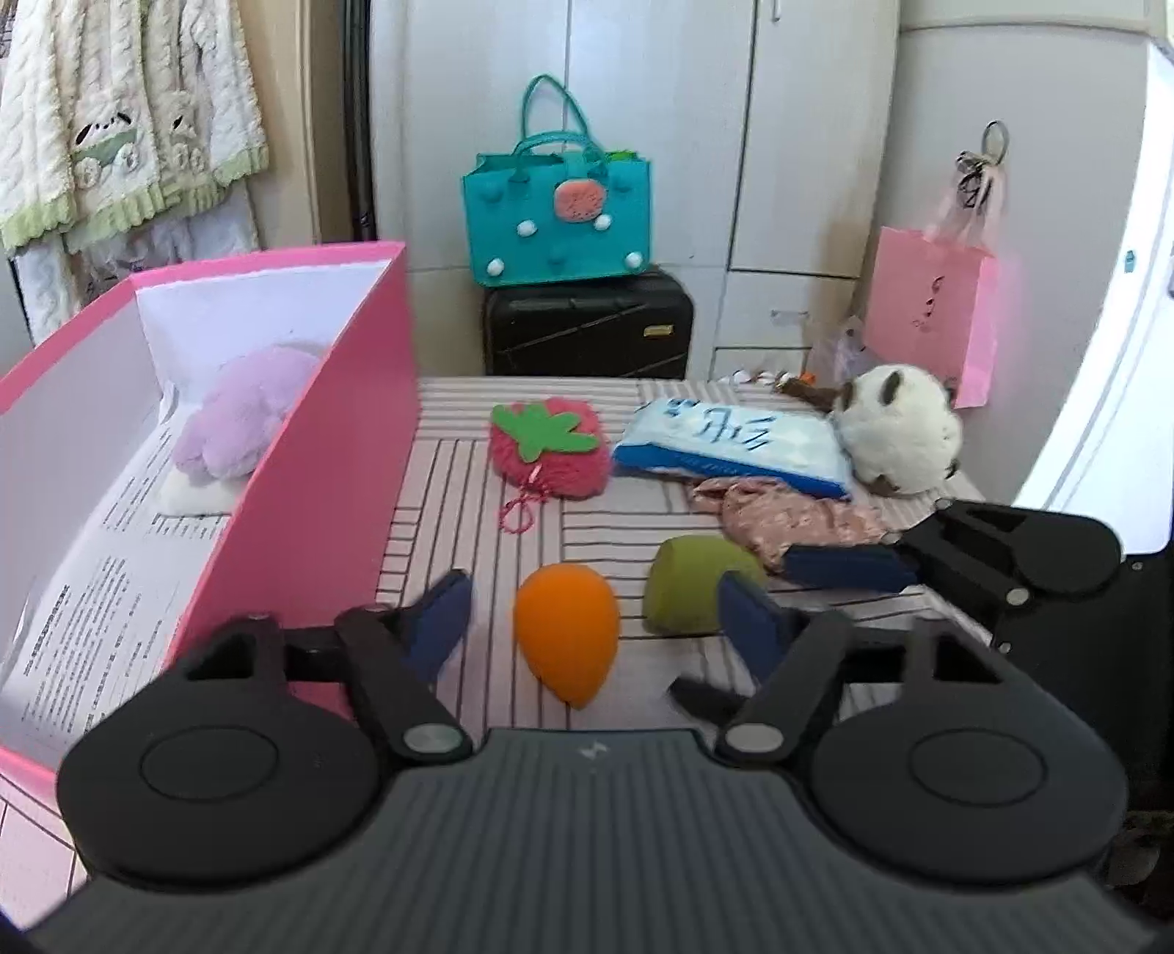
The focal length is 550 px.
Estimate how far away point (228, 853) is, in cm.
3.3
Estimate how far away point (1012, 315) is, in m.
0.64
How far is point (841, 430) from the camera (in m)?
0.29
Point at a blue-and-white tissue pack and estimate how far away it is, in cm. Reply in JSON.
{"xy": [674, 435], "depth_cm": 27.6}
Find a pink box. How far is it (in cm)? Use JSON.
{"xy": [365, 402], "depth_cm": 20.2}
